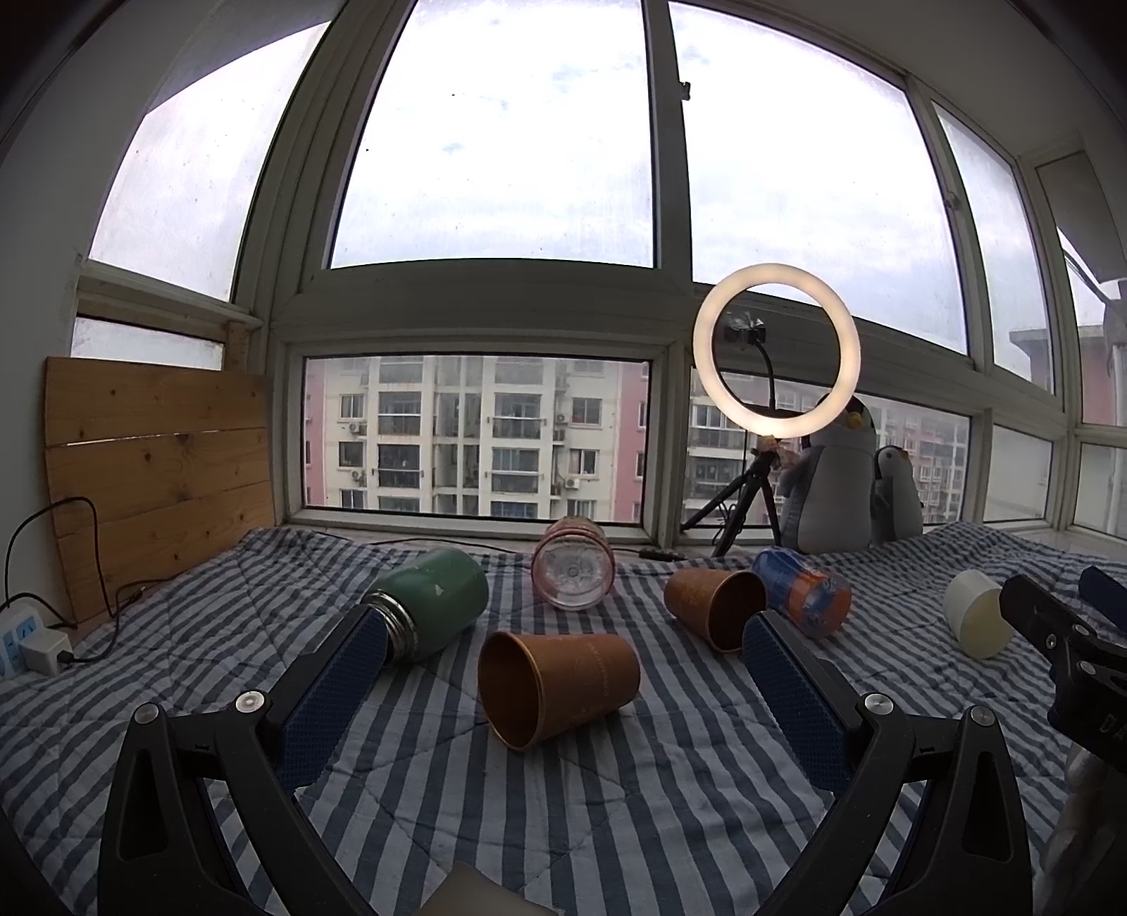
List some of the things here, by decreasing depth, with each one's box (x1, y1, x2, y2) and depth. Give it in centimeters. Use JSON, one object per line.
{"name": "penguin plush toy", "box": [871, 445, 923, 544], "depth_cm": 65.5}
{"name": "penguin plush toy", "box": [778, 397, 877, 554], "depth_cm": 64.3}
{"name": "black tripod", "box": [680, 319, 799, 557], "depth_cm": 63.0}
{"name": "clear pink bottle", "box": [531, 516, 615, 611], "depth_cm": 43.5}
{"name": "brown cup", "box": [664, 568, 766, 653], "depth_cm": 37.2}
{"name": "blue and orange bottle", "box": [752, 547, 852, 638], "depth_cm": 35.2}
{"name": "green bottle", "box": [361, 547, 489, 664], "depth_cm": 30.8}
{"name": "brown cup", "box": [478, 631, 640, 751], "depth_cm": 26.2}

